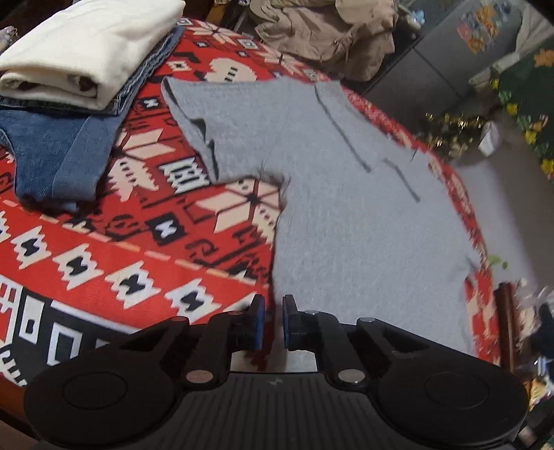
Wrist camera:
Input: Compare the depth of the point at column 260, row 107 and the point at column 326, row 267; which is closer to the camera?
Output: The point at column 326, row 267.
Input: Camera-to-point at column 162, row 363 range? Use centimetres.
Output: 6.2 cm.
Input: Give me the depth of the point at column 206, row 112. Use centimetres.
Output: 23.4 cm.
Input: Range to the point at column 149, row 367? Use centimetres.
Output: 5.7 cm.
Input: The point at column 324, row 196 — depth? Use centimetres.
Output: 27.1 cm.
